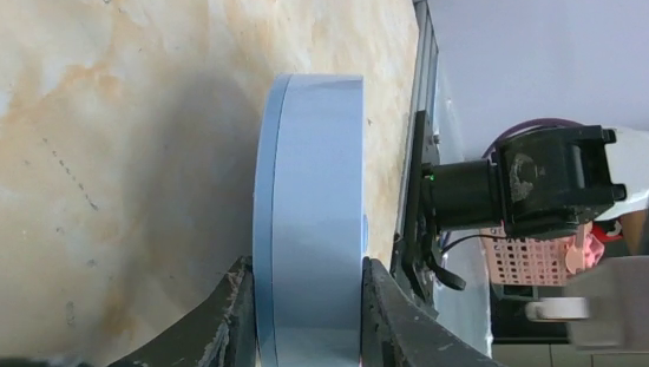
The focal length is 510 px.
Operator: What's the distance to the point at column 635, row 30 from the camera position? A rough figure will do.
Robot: Maybe 67 centimeters.
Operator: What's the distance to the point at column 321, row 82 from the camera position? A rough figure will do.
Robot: Maybe 15 centimeters.
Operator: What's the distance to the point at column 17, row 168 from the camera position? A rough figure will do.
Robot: Maybe 11 centimeters.
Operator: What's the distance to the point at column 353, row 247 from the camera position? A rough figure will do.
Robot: Maybe 13 centimeters.
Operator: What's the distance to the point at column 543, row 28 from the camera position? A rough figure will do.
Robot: Maybe 69 centimeters.
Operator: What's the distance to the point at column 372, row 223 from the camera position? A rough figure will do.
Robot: Maybe 34 centimeters.
